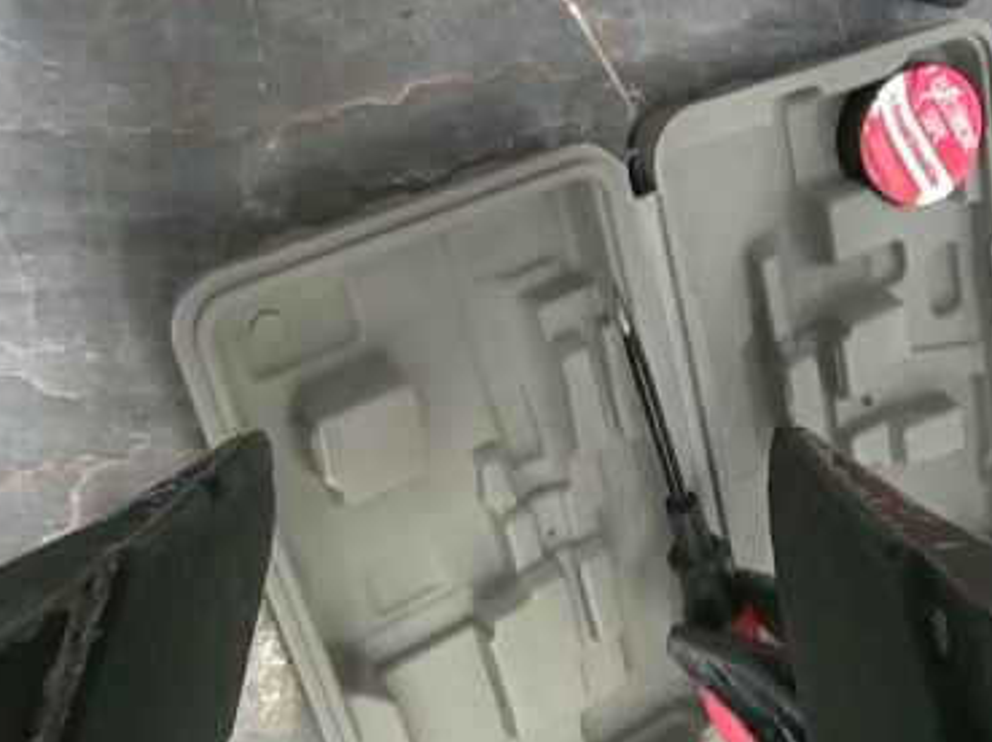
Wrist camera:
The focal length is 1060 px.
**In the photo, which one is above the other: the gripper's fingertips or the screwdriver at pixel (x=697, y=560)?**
The gripper's fingertips

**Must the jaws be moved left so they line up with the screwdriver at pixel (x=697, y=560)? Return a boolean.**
False

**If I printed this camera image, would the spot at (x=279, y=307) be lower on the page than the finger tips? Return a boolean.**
False

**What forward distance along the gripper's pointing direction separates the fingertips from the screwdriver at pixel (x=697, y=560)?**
5.6 centimeters

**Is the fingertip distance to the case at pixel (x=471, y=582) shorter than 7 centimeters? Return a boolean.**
False

